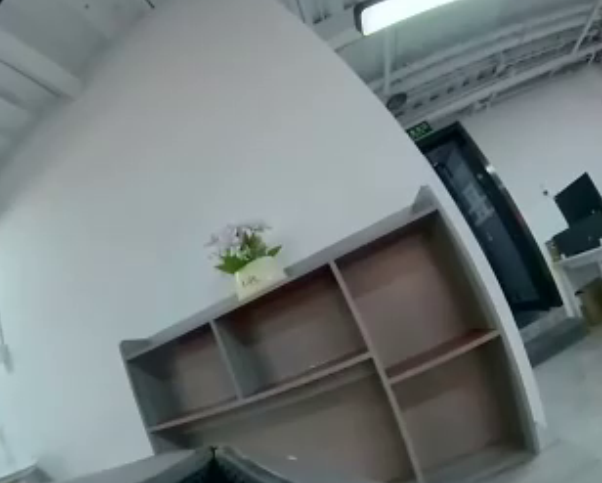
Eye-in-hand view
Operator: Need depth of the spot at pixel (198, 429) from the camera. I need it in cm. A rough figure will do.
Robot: 72
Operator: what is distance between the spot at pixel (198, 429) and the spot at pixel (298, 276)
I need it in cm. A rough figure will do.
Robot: 55
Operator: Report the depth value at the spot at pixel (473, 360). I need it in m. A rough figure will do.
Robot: 0.66
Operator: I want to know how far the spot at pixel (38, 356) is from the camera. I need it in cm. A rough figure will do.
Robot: 90
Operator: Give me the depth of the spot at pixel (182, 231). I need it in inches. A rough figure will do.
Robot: 35
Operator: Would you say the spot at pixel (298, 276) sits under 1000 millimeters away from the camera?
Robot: Yes
